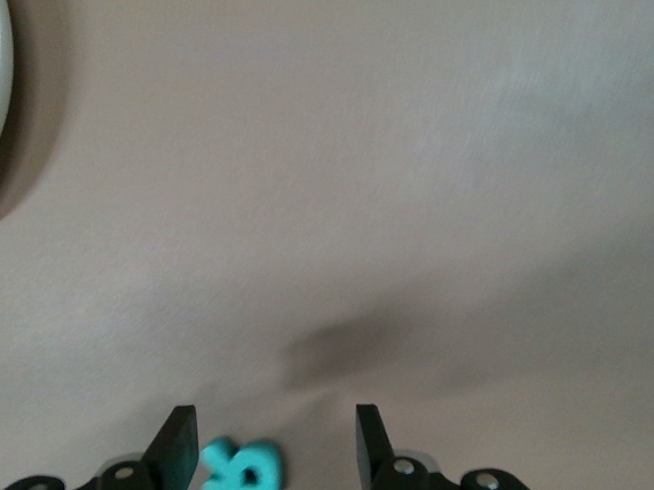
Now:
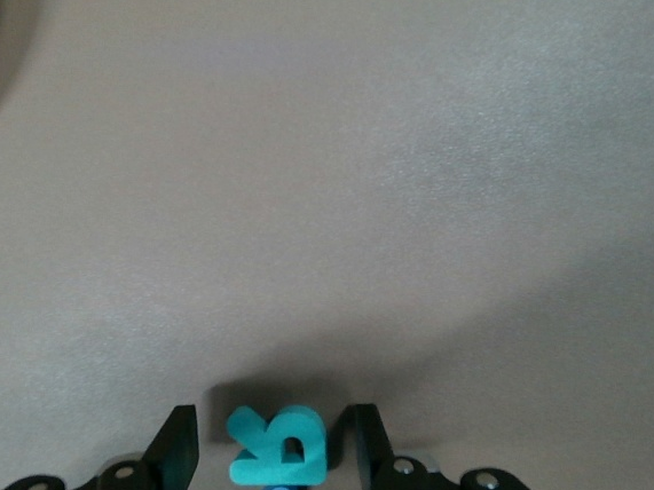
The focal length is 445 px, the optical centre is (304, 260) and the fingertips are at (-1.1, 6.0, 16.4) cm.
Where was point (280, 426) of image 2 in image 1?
[241, 459]
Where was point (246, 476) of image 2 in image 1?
out of view
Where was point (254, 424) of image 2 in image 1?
[220, 456]
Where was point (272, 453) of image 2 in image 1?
[232, 479]
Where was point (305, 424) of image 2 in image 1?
[261, 459]
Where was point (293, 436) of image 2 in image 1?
[251, 468]
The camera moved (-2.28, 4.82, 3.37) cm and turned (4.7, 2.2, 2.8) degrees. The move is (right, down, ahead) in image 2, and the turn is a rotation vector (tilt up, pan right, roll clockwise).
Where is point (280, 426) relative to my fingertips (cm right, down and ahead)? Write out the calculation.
Match in image 1: (241, 459)
Lens distortion: small
Corrected for the turn = (241, 459) rotated by (-4.7, -2.2, -2.8) degrees = (232, 509)
Shift in y = 509 - 426 = 83 px
Pixels from centre = 509 - 260 = 249 px
Depth = (focal length * move down - pixels from centre * move ahead) / shift = (445 * 4.82 - 249 * 3.37) / 83 = (2144.9 - 839.13) / 83 = 1305.77 / 83 = 15.7 cm
Right of the camera = (x - centre x) * depth / focal length = (280 - 304) * 15.7 / 445 = -0.8 cm
Down from the camera = (y - centre y) * depth / focal length = (426 - 260) * 15.7 / 445 = 5.9 cm
Offset = (right, down, depth) - fingertips = (-0.8, 5.9, 15.7) - (-1.1, 6.0, 16.4) = (0.3, -0.1, -0.7) cm
If I closed now, would that point be between the fingertips? yes
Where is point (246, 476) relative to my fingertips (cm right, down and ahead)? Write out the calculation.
Match in image 1: out of view, so can't triangulate
Depth by eye ≈ 15.5 cm
Right of the camera = (x - centre x) * depth / focal length = (246 - 304) * 15.5 / 445 = -2.0 cm
Down from the camera = (y - centre y) * depth / focal length = (476 - 260) * 15.5 / 445 = 7.5 cm
Offset = (right, down, depth) - fingertips = (-2.0, 7.5, 15.5) - (-1.1, 6.0, 16.4) = (-0.9, 1.5, -0.9) cm
If I closed now, would that point be between the fingertips? maybe
